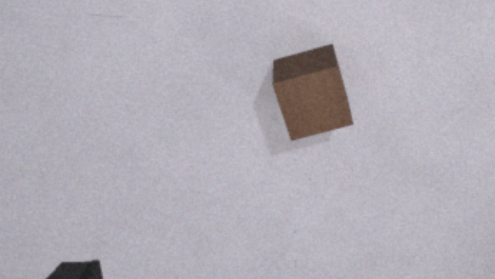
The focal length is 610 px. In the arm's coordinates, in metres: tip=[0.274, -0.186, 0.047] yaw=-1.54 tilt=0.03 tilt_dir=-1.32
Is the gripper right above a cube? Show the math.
Cube: at (311, 92)
Where the gripper would land: (327, 86)
Error right in the picture ~ -0.005 m
Error up in the picture ~ -0.002 m
Picture right, in the arm's axes = (cos(yaw), sin(yaw)) = (cos(-1.54), sin(-1.54)) = (0.031, -1.000)
Picture up, in the arm's axes = (-sin(yaw), cos(yaw)) = (1.000, 0.031)
Move = error right * picture right + error up * picture up = -0.005 * (0.031, -1.000) + (-0.002) * (1.000, 0.031) = (-0.002, 0.005) m
New position = tip + move = (0.274, -0.186) + (-0.002, 0.005) = (0.272, -0.181) m
Distance to move = sqrt((-0.002)**2 + 0.005**2) = 0.005 m
Lined up (within 0.02 m)? 0.005 < 0.02, so yes
